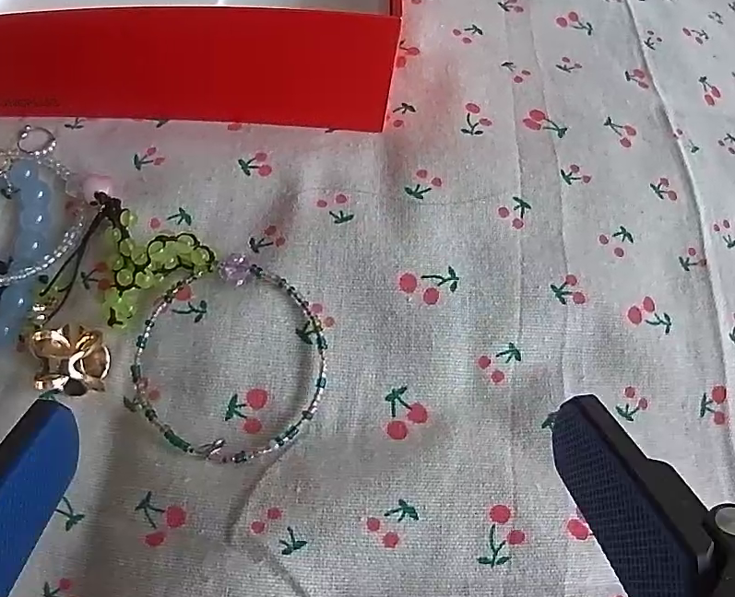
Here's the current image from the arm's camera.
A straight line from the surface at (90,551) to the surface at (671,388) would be 184mm long.
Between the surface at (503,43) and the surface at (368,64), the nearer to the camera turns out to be the surface at (368,64).
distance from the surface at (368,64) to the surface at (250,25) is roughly 41mm
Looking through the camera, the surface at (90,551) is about 132mm away.
